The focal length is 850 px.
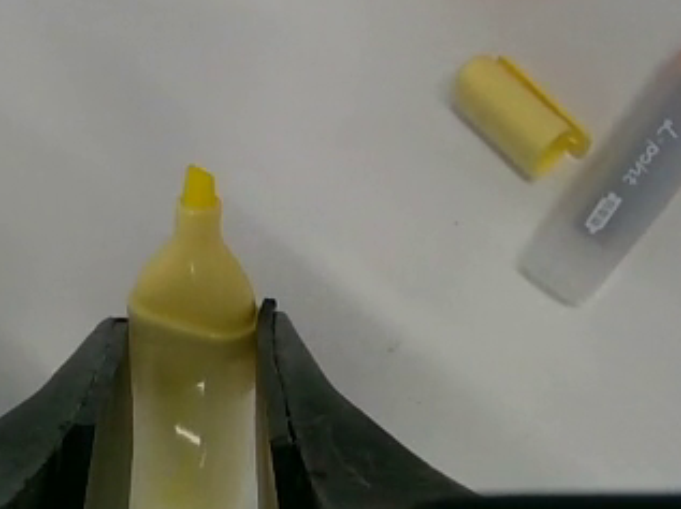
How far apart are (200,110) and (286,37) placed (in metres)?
0.046

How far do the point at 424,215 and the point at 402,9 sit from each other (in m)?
0.074

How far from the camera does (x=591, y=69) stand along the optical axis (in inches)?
10.86

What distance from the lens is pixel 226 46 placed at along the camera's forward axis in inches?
13.15

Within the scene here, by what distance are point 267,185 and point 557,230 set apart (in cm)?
10.8

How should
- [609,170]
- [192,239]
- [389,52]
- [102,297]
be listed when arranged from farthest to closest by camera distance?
[102,297]
[389,52]
[609,170]
[192,239]

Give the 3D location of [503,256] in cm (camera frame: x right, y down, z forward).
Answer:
(5.2, 0.0, 28.5)

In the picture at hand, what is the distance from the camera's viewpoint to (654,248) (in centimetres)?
26.6

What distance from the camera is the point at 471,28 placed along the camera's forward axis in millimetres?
293

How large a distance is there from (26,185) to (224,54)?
11.8 cm

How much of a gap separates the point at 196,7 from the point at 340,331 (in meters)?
0.146

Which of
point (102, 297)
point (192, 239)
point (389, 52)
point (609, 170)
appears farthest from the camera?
point (102, 297)

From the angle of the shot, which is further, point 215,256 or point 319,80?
point 319,80

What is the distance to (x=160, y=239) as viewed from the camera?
1.128 ft

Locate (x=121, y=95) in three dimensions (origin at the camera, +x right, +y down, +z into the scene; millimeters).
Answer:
(-94, -69, 356)

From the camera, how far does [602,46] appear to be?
0.275m

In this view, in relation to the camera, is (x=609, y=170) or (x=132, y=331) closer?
(x=132, y=331)

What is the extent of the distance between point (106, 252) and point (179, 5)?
0.357 feet

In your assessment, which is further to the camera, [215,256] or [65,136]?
[65,136]

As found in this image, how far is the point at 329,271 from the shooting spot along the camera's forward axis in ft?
1.019

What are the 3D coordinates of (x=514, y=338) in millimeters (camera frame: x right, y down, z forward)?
(55, 27, 282)

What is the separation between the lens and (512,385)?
0.923 ft

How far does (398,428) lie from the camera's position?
0.974 feet
